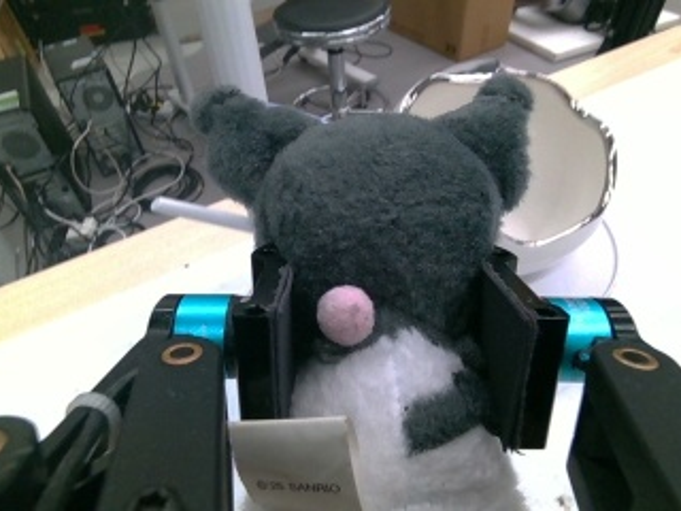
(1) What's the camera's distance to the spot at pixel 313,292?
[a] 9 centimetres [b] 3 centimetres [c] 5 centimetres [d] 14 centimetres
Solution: [a] 9 centimetres
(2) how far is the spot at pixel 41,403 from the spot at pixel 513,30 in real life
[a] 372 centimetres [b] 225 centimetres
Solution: [b] 225 centimetres
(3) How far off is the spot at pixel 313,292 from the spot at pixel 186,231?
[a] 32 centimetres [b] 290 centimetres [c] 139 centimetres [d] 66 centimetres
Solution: [a] 32 centimetres
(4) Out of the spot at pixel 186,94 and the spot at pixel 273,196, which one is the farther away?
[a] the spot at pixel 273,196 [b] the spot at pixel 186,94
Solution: [b] the spot at pixel 186,94
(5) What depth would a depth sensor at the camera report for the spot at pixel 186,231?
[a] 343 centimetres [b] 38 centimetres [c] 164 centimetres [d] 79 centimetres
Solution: [b] 38 centimetres
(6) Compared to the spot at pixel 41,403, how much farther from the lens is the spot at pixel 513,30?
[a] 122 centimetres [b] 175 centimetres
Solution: [b] 175 centimetres
